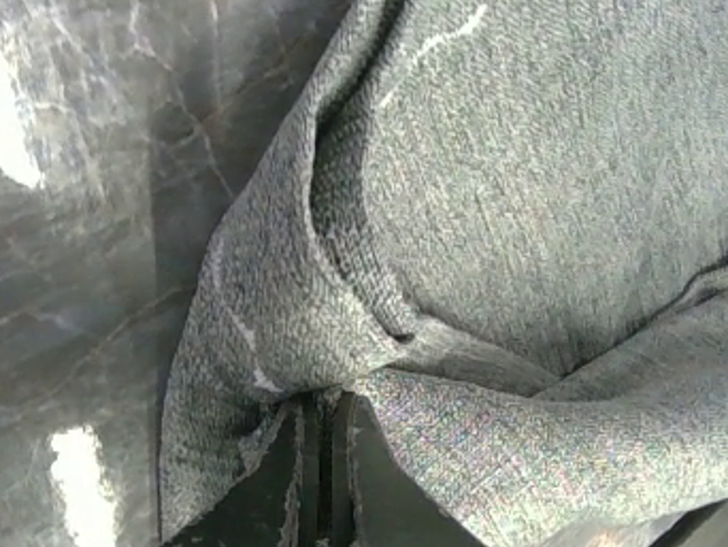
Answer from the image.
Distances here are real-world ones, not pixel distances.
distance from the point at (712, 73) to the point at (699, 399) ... 0.086m
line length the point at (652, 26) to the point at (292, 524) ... 0.154m
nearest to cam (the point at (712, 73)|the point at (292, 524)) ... The point at (292, 524)
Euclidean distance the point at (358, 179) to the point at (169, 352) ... 0.042m
